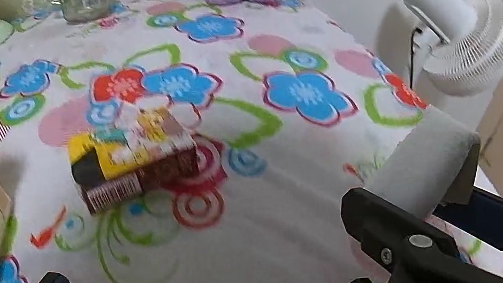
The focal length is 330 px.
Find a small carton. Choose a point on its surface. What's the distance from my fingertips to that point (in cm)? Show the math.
Where the fingertips would meet: pixel (204, 267), depth ≈ 13.1 cm
Small carton: pixel (120, 161), depth ≈ 18.5 cm
Forward = object depth - fingertip depth = 18.5 - 13.1 = 5.4 cm
Right of the fingertips ≈ -4.9 cm
Down from the fingertips ≈ -4.6 cm
Distance = √(forward² + right² + down²) = √(5.4² + (-4.9)² + (-4.6)²) = 8.6 cm
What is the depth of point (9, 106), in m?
0.281
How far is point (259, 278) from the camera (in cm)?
15.9
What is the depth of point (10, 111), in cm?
27.4
